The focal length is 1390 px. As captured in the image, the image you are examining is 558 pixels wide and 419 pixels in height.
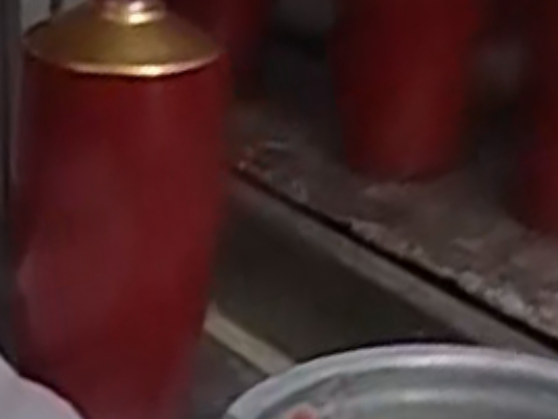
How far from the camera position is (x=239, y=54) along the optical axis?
1003 millimetres

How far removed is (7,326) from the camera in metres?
0.61

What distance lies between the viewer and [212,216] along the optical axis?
23.26 inches

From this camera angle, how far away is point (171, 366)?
2.115 feet

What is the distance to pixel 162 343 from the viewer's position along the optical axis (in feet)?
2.07

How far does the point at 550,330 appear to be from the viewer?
662 mm

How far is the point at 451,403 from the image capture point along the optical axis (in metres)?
0.56
